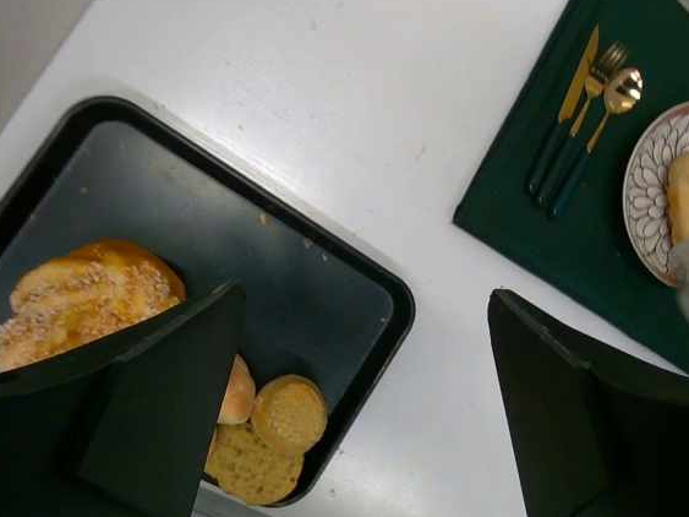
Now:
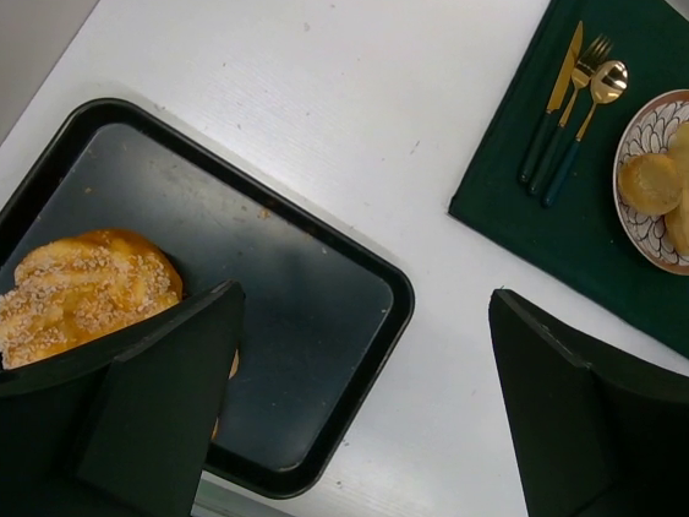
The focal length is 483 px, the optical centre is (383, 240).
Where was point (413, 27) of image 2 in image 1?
[423, 28]
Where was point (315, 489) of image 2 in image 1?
[308, 497]
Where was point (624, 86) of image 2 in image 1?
[638, 96]
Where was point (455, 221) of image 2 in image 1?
[460, 230]
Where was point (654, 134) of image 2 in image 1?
[666, 146]
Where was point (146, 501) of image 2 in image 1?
on the gripper
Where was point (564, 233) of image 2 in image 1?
[570, 245]
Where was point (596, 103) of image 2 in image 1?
[609, 113]
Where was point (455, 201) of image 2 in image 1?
[460, 210]
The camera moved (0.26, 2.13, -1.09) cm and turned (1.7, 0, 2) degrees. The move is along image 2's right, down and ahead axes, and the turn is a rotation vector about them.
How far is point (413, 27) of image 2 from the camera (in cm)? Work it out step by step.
In image 1: (423, 28)
Lens distortion: small
With the camera's turn undone = (423, 28) rotated by (-1.7, 0, -2) degrees = (415, 44)
Disparity in y = 44 − 27 = 17 px
Pixels from centre = 44 − 240 = -196 px
Depth = (focal length × move down − pixels from centre × move ahead) / disparity = (483 × 2.13 − (-196) × (-1.09)) / 17 = (1028.79 − 213.64) / 17 = 815.15 / 17 = 47.9 cm
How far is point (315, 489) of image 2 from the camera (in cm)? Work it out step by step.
In image 1: (308, 497)
Lens distortion: small
With the camera's turn undone = (308, 497) rotated by (-1.7, 0, -2) degrees = (316, 518)
Disparity in y = 518 − 489 = 29 px
Pixels from centre = 518 − 240 = 278 px
Depth = (focal length × move down − pixels from centre × move ahead) / disparity = (483 × 2.13 − 278 × (-1.09)) / 29 = (1028.79 − (-303.02)) / 29 = 1331.81 / 29 = 45.9 cm
